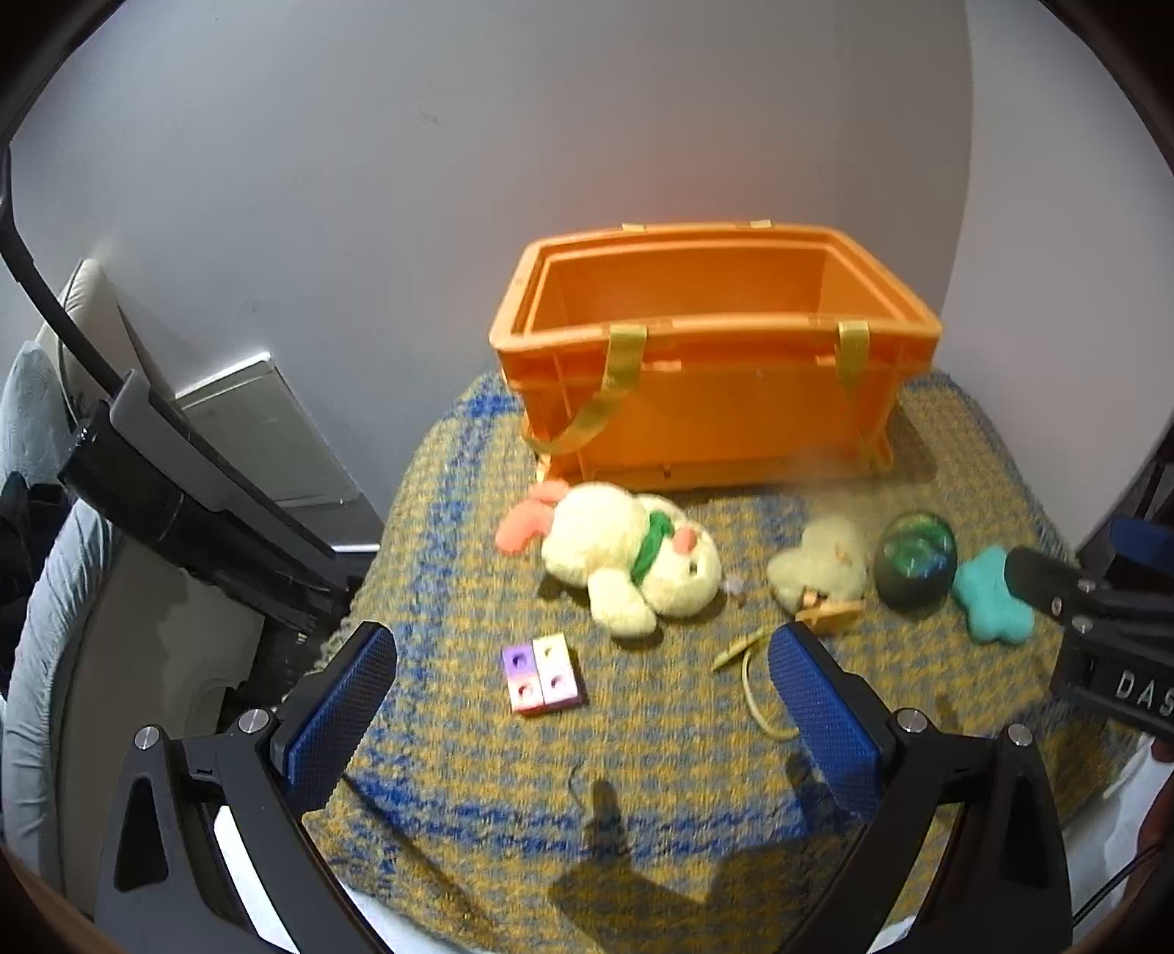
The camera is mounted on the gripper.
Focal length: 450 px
Taking its longest dimension, the plush duck at <642, 561> measures about 13.0 cm.
A straight line from the orange bin at <764, 349> to the plush duck at <642, 561> would be 14.4 cm long.
